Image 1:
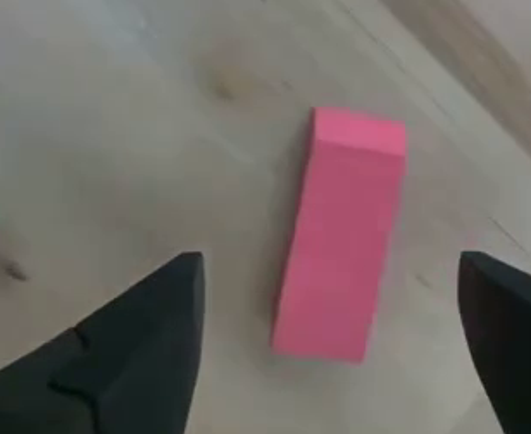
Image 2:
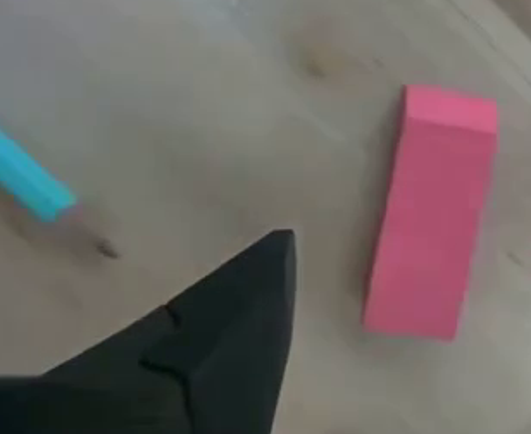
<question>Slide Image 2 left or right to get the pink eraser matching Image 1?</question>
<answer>left</answer>
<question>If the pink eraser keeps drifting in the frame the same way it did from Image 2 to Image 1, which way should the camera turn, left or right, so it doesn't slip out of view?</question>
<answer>left</answer>
